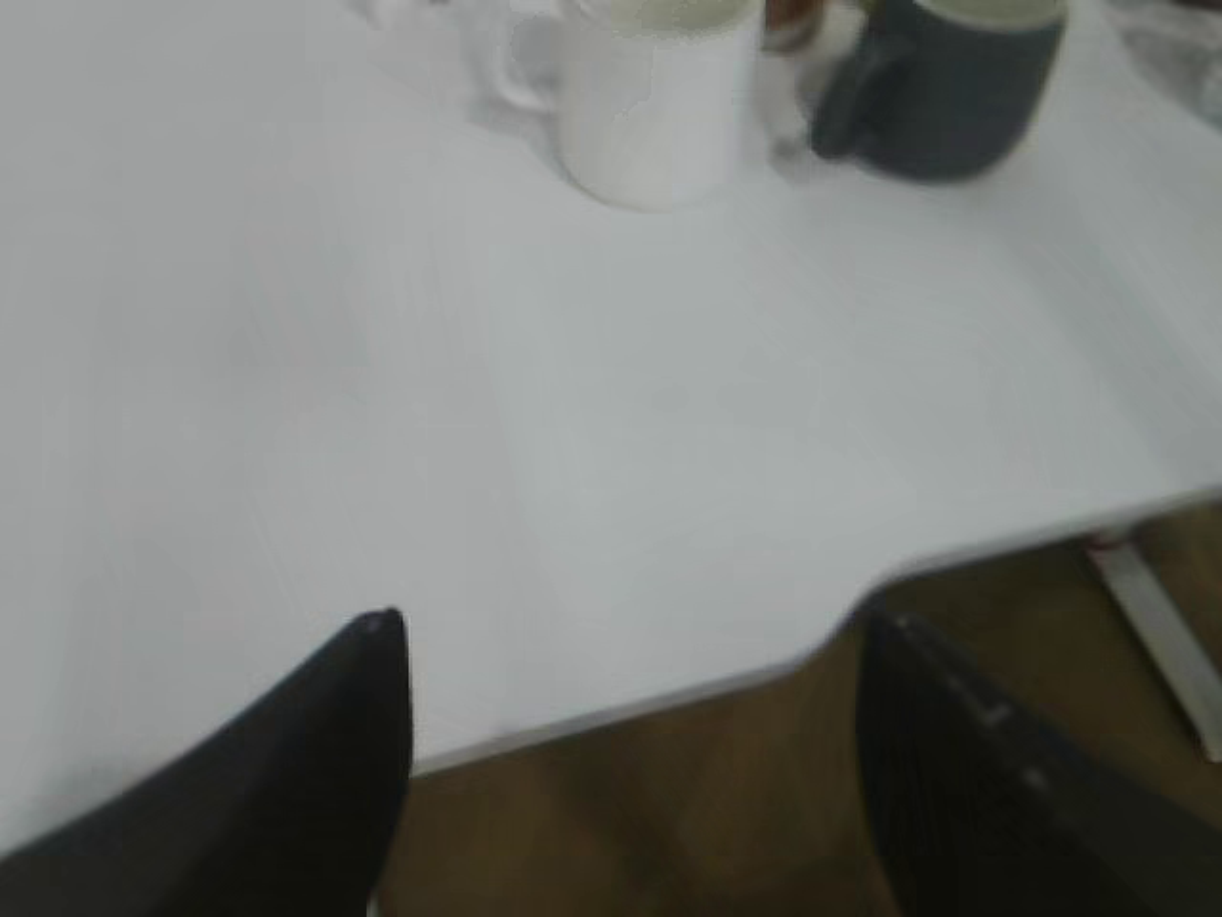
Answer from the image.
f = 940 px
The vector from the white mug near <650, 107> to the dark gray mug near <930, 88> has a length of 12 cm.
